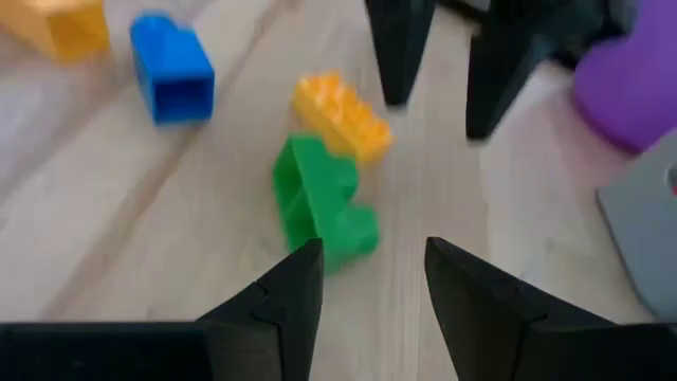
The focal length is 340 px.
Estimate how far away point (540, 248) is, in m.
0.23
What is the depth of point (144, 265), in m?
0.14
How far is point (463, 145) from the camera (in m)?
0.27
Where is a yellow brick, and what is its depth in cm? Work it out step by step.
Pixel: (340, 116)
Endpoints: (302, 79), (377, 157)
Apparent size = √((377 - 302)² + (157 - 79)²) = 108 px
Real size ≈ 6.8 cm
Distance from the camera = focal length × real size / apparent size = 340 × 6.8 / 108 = 21.4 cm
